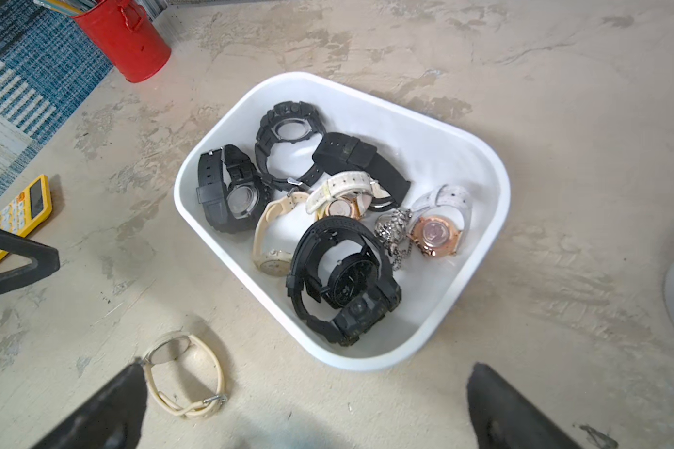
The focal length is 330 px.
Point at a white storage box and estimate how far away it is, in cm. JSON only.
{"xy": [434, 152], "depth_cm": 24.9}
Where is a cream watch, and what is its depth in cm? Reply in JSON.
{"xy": [272, 262], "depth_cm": 27.2}
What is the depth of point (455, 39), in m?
0.361
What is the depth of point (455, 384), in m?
0.209
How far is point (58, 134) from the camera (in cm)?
56.9
